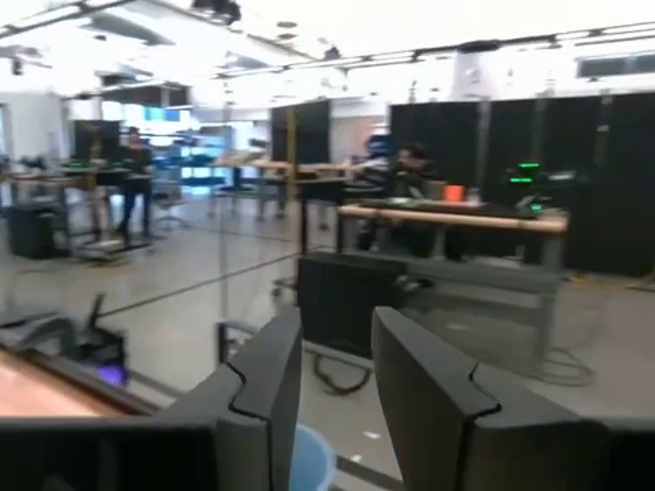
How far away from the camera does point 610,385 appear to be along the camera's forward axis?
2443 millimetres

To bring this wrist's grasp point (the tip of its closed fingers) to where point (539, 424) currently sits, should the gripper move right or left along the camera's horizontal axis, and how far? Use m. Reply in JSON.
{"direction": "right", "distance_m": 0.019}

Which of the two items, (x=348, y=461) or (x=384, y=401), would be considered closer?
(x=384, y=401)

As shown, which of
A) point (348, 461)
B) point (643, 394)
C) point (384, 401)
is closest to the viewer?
point (384, 401)

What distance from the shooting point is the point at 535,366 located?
8.621 feet

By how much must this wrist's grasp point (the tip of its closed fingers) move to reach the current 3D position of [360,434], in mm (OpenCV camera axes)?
(136, 792, 1782)

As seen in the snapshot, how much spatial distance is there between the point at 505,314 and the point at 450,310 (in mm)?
417

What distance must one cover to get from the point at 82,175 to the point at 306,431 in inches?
185.65

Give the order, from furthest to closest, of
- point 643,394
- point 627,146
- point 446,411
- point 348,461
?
point 627,146
point 643,394
point 348,461
point 446,411

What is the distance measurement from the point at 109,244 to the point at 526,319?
3851 mm

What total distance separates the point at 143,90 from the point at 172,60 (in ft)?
1.543

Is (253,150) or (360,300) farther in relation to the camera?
(253,150)

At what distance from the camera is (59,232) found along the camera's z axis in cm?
436.0

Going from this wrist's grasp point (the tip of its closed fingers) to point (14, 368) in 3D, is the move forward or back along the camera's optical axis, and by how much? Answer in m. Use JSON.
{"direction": "forward", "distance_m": 0.501}

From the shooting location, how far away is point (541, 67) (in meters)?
4.216

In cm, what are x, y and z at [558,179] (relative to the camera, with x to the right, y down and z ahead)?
(149.9, -42.9, 294.9)

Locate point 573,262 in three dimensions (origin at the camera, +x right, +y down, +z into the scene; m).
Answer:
(2.367, 0.167, 4.371)

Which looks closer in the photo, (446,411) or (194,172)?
(446,411)

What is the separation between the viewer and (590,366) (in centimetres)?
264.8

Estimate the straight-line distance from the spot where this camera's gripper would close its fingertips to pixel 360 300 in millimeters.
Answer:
2345

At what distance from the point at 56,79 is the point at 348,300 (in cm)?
446.9

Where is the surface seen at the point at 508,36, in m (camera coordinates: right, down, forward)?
(1.686, -1.961, 4.225)

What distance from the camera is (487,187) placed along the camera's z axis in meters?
3.128

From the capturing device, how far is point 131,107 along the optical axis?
490.8 centimetres

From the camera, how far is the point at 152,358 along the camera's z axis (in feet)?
7.898

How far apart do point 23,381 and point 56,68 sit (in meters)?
5.366

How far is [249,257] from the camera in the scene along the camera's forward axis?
4.265 meters
